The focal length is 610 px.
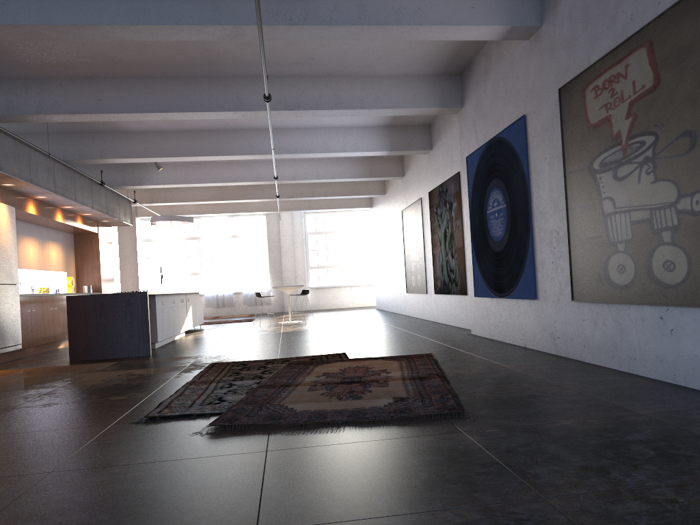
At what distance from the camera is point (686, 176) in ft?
13.8

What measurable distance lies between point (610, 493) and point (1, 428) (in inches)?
162

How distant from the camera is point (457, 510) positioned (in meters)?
2.29

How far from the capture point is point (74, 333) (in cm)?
887

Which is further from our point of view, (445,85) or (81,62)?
(445,85)

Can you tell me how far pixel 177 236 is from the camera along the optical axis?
2238 cm

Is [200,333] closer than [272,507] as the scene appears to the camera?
No

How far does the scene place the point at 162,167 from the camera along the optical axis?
43.9ft

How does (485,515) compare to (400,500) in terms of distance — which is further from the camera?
(400,500)

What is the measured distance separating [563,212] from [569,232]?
0.80 feet

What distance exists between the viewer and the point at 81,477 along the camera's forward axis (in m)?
3.00

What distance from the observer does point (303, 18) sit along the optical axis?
6.00m

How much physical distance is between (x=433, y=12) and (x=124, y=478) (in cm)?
523

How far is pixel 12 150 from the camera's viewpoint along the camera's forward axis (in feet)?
28.7

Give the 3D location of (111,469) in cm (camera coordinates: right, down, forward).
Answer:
(-136, 100, 312)

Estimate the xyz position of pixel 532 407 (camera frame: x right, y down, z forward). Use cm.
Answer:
(103, 87, 397)

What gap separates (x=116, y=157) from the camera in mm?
11224

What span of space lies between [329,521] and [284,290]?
13515mm

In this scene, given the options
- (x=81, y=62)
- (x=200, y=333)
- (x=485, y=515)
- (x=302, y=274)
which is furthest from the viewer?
(x=302, y=274)

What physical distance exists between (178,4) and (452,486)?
5.28 m

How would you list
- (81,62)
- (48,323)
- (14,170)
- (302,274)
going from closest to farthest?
1. (81,62)
2. (14,170)
3. (48,323)
4. (302,274)

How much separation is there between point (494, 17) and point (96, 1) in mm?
3917

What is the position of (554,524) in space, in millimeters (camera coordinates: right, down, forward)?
(621, 866, 2105)
